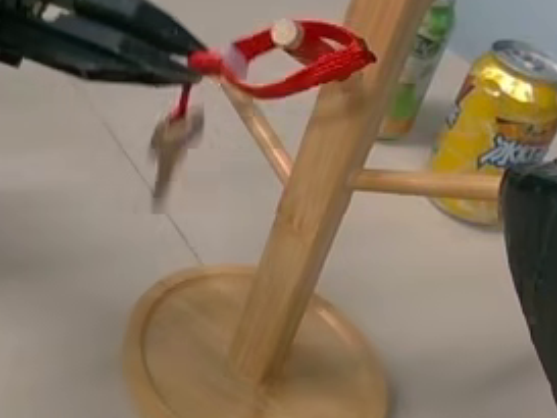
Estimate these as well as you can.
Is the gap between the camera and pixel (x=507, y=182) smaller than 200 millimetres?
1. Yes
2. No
1. Yes
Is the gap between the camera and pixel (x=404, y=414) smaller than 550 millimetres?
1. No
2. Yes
2. Yes
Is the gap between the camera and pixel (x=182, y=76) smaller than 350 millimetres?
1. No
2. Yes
2. Yes
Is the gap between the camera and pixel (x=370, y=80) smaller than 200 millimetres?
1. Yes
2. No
2. No
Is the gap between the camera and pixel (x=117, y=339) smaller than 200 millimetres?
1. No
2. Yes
1. No
